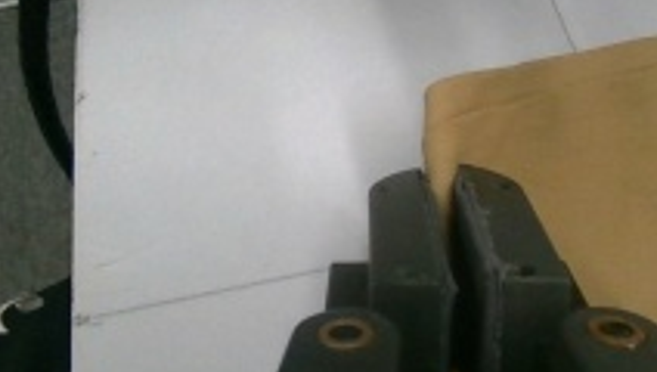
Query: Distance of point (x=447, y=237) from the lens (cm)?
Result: ~10.3cm
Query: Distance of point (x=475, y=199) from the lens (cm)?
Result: ~9.5cm
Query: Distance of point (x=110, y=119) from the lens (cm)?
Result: ~14.5cm
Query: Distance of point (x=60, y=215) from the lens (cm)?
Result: ~88.4cm
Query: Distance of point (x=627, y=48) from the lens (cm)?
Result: ~13.2cm
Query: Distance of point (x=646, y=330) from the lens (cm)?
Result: ~6.7cm
